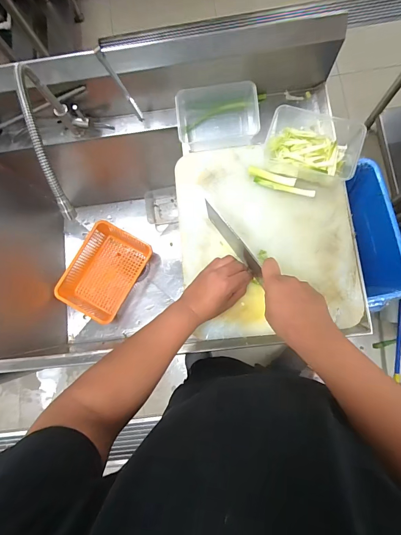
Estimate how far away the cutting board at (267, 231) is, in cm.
61.1
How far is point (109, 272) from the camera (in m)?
1.03
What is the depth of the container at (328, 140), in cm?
60.8
